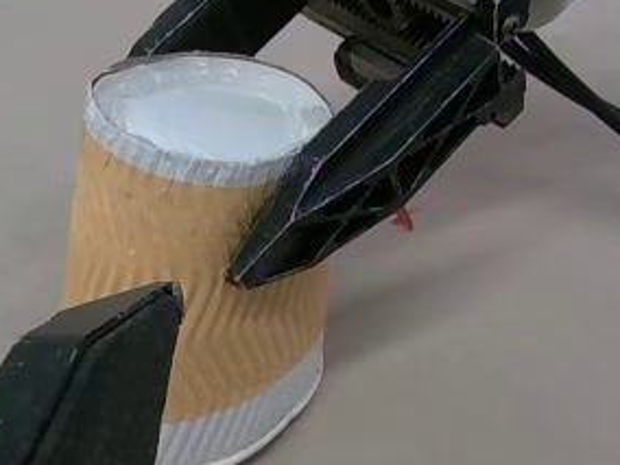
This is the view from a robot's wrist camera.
distance camera to pixel (356, 228)	0.20m.
pixel (243, 40) depth estimate	0.23m.
depth excess of pixel (544, 337) over pixel (103, 418)	0.17m.
depth to pixel (326, 457)	0.22m.
distance from pixel (243, 40) to pixel (326, 457)	0.11m.
